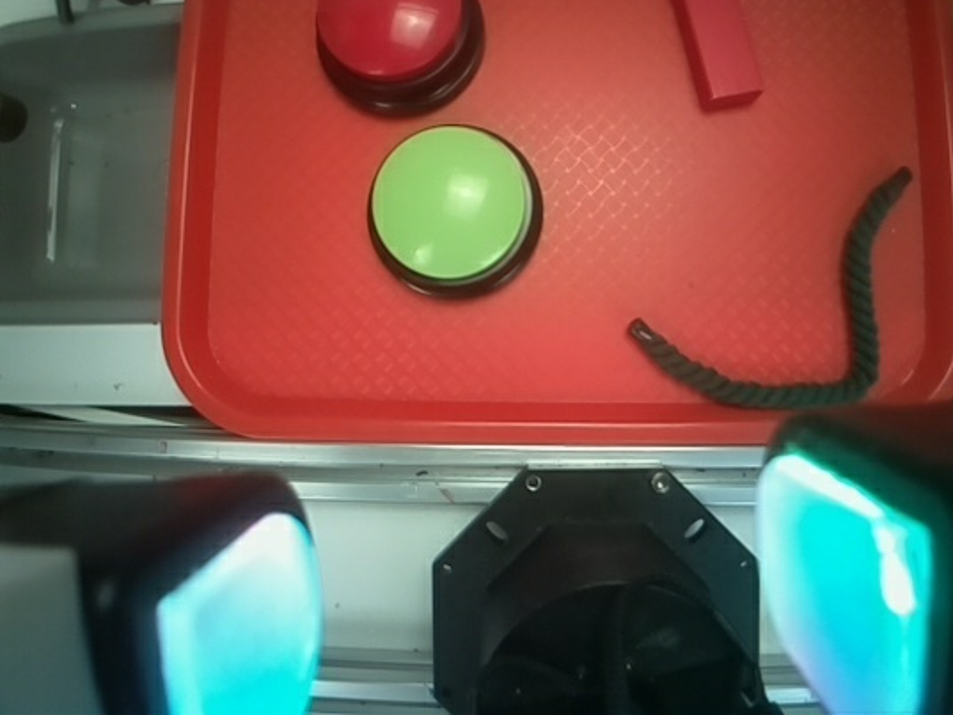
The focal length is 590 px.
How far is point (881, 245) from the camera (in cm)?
30.3
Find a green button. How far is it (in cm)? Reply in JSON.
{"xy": [453, 206], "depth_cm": 26.9}
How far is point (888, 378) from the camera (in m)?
0.297
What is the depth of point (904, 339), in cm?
29.9
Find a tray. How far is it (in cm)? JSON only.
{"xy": [568, 378], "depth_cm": 29.9}
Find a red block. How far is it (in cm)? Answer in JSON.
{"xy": [710, 22], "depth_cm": 29.7}
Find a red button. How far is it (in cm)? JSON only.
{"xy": [394, 18], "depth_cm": 27.7}
